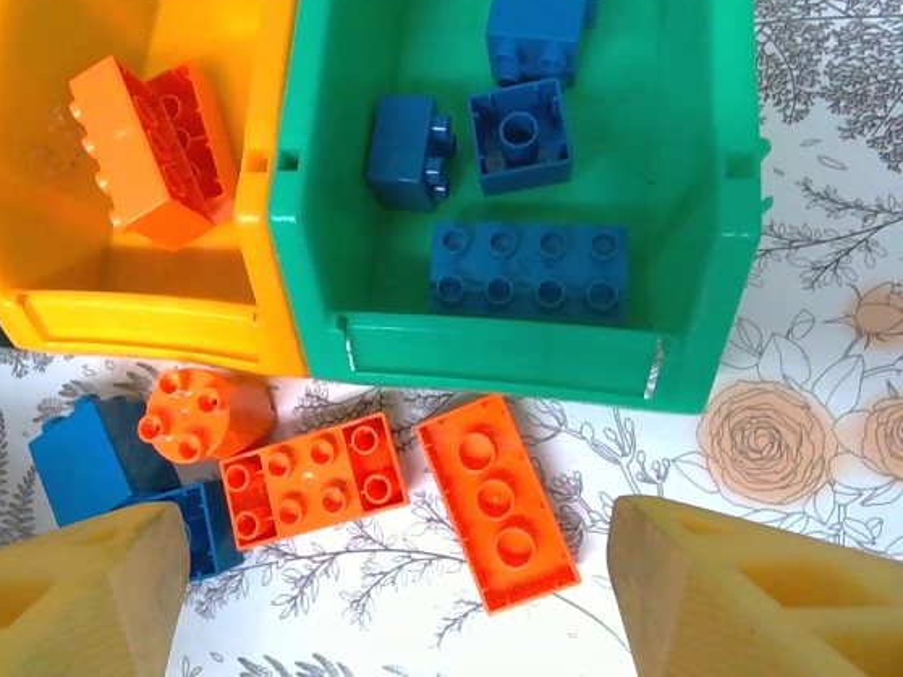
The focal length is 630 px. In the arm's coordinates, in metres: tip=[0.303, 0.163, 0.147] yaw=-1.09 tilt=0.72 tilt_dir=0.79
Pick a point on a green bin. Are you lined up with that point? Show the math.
Green bin: at (661, 141)
Spot straight below the gripper: (491, 481)
Gap right in the image: about 0.064 m
Gap up in the image: about 0.111 m
Image right, in the arm's axes = (cos(yaw), sin(yaw)) = (cos(-1.09), sin(-1.09)) = (0.462, -0.887)
Image up, in the arm's axes = (-sin(yaw), cos(yaw)) = (0.887, 0.462)
Move = gap right * image right + gap up * image up = 0.064 * (0.462, -0.887) + 0.111 * (0.887, 0.462) = (0.128, -0.005) m
Target = tip + move = (0.303, 0.163) + (0.128, -0.005) = (0.431, 0.158) m
Length of the move = sqrt(0.128^2 + (-0.005)^2) = 0.128 m
Lined up (within 0.02 m)? 0.128 >= 0.02, so no
